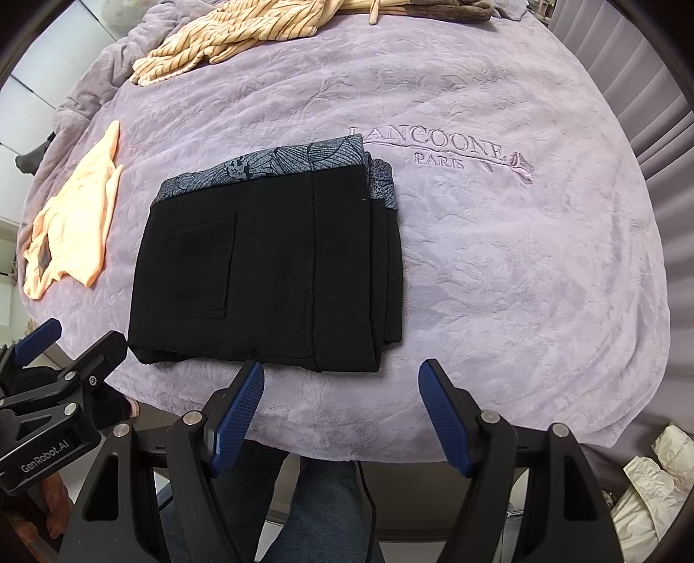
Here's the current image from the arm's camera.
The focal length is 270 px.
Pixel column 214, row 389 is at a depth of 23.8 centimeters.
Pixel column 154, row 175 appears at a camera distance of 30.0 centimeters.
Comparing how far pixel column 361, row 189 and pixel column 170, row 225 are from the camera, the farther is pixel column 170, row 225.
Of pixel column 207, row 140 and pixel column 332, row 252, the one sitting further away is pixel column 207, row 140.
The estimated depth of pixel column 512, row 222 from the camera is 22.8 centimeters.
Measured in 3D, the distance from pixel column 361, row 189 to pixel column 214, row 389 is 23.2 centimeters.
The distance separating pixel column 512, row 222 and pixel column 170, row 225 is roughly 35.3 centimeters.
